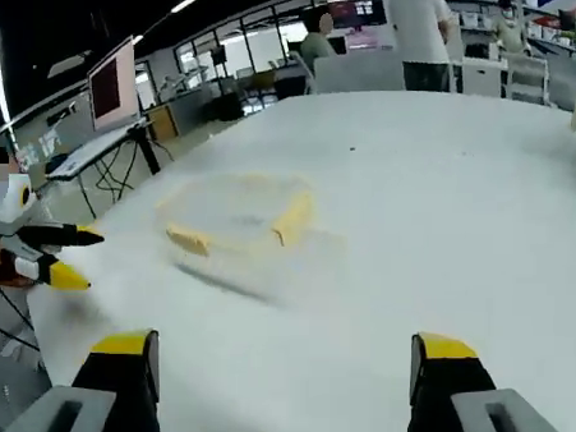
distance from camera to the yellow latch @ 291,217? 23.2 cm.
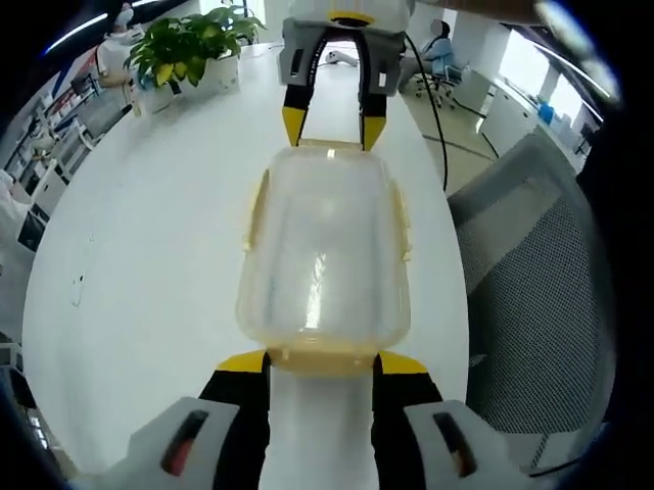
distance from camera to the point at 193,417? 4.5 cm.
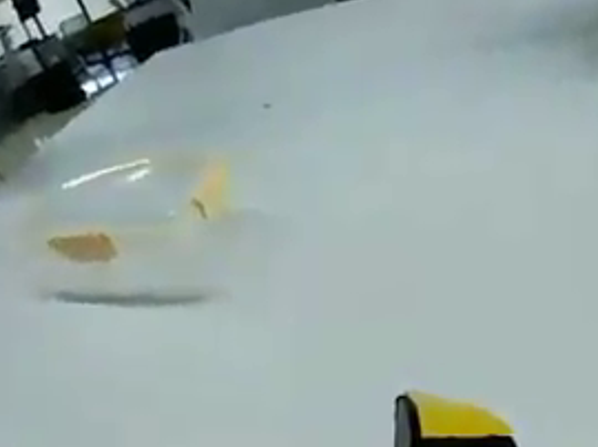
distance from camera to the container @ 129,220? 47.1 cm.
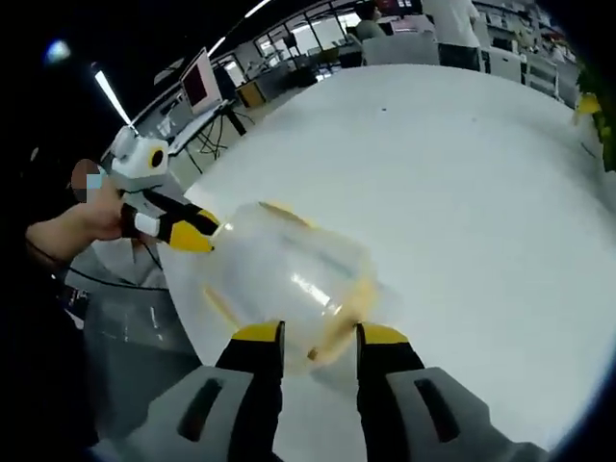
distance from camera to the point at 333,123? 43.6 cm.
